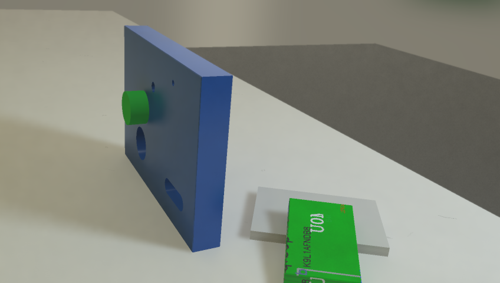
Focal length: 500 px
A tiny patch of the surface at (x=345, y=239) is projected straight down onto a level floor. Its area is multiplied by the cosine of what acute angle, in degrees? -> 9 deg
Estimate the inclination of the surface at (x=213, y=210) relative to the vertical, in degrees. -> 0 deg
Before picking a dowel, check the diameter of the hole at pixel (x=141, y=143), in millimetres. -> 29 millimeters
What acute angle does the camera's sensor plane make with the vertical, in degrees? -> 21 deg
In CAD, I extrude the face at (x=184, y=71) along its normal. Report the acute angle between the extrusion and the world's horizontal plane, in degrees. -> 0 deg
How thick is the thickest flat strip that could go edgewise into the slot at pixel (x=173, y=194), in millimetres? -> 13 millimeters
